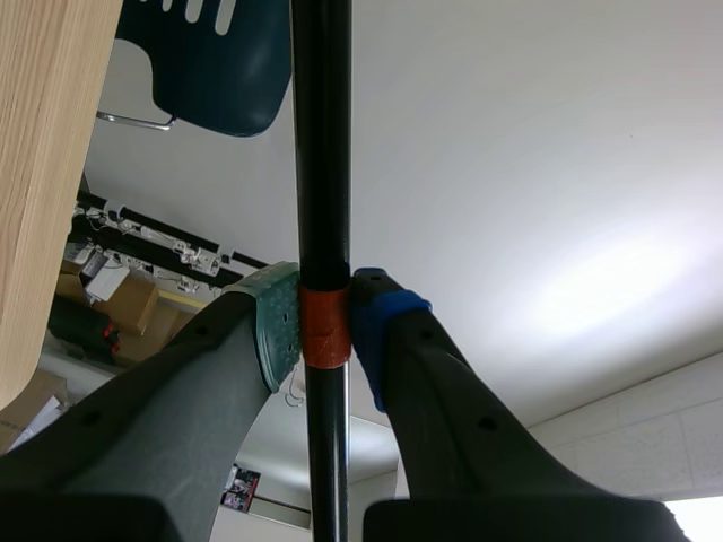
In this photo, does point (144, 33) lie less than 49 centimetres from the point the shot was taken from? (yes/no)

no

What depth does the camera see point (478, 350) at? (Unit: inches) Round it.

about 82 inches

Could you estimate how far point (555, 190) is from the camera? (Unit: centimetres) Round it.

about 129 centimetres

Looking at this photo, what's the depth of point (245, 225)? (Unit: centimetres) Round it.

about 164 centimetres

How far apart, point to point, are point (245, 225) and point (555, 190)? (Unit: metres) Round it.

about 1.06 metres

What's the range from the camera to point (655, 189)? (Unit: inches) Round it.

about 48 inches

